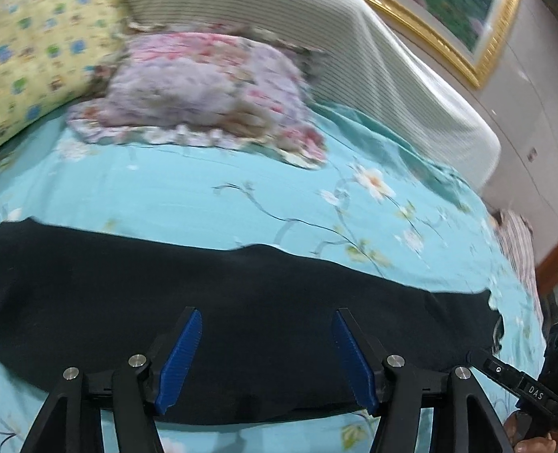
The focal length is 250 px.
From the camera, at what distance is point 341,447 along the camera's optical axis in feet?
0.476

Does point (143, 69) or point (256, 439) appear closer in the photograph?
point (256, 439)

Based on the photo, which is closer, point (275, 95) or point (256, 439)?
point (256, 439)

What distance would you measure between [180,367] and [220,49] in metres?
0.487

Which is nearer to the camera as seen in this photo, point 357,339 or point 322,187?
point 357,339

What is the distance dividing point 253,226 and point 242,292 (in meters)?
0.111

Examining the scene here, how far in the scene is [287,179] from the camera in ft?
1.280

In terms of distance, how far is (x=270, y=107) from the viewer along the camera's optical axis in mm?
407

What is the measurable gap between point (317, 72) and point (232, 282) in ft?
1.654

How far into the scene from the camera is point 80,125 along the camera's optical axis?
0.907ft

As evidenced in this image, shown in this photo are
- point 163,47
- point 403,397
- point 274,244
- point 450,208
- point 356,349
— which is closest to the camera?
point 403,397

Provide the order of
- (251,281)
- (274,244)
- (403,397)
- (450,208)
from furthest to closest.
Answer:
1. (450,208)
2. (274,244)
3. (251,281)
4. (403,397)

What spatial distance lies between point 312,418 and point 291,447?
3.3 cm

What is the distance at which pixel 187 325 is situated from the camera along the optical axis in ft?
0.295

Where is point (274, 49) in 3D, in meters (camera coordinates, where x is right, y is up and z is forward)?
(-0.005, 0.358, 0.400)

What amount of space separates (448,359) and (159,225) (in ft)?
1.330

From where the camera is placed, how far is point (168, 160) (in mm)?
321

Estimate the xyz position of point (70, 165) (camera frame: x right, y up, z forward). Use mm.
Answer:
(-286, 93, 241)

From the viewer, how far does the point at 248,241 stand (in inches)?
11.05

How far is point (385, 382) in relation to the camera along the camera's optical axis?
62 mm

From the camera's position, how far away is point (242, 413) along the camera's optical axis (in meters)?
0.140

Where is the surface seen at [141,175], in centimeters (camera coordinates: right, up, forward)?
(-18.0, 7.0, 28.4)

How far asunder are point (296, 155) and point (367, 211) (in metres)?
0.165
